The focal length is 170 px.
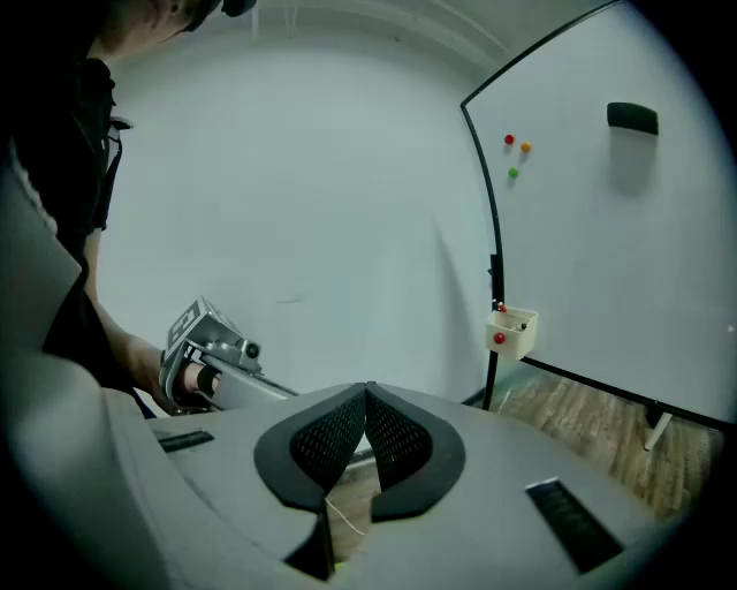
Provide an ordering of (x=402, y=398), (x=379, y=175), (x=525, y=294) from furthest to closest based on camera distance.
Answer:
(x=379, y=175)
(x=525, y=294)
(x=402, y=398)

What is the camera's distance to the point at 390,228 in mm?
796

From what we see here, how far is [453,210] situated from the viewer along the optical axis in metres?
0.91

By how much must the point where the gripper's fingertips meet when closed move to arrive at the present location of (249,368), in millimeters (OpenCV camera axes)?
(-121, 26, 50)

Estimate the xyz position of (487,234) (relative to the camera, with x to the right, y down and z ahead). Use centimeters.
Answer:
(80.8, -40.7, 102.2)

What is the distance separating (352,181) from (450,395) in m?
1.42

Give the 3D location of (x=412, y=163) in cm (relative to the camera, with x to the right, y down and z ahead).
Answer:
(23.8, -71.6, 80.5)

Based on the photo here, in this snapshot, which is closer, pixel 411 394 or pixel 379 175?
pixel 411 394

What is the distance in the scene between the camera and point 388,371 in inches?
33.76

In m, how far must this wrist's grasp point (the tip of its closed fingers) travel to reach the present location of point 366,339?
0.71

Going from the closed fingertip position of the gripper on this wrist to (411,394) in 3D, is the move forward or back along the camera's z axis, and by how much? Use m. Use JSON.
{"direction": "back", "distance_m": 0.019}

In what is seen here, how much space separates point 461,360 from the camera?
1033mm

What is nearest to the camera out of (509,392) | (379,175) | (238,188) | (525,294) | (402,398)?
(402,398)

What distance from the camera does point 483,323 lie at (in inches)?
42.11

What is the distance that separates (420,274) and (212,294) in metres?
0.96

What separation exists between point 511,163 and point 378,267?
62.9 centimetres

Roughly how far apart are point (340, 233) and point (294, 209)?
221 mm

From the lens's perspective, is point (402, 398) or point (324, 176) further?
point (324, 176)

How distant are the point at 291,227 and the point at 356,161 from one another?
0.44 metres

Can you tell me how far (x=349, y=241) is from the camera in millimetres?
739

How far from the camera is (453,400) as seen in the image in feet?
3.47

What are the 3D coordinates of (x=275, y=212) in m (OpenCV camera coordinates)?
(-0.385, -0.337, 0.630)

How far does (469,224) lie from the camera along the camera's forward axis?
95.9 cm

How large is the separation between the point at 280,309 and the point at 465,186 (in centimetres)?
127.5

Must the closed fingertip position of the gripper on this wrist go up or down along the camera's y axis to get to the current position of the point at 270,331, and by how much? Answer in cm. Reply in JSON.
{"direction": "down", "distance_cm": 10.2}

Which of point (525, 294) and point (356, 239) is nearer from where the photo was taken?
point (525, 294)

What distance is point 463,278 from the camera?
0.97m
